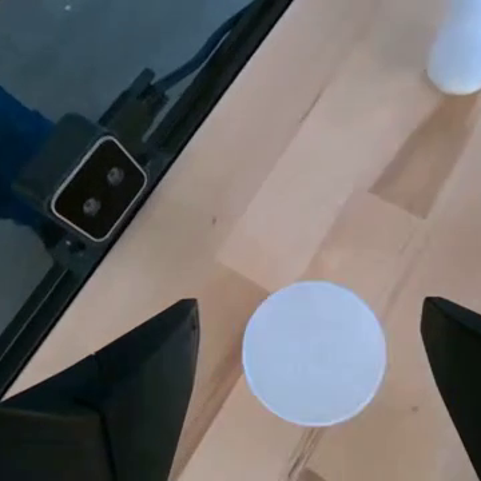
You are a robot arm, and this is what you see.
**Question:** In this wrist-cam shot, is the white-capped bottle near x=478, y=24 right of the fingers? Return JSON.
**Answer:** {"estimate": true}

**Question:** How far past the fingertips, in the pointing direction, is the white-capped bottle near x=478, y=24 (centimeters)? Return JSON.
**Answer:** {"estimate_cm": 11.8}

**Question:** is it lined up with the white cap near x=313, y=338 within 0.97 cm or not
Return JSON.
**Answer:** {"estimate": false}

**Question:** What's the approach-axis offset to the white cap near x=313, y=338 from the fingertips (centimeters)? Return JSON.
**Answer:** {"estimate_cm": 2.1}

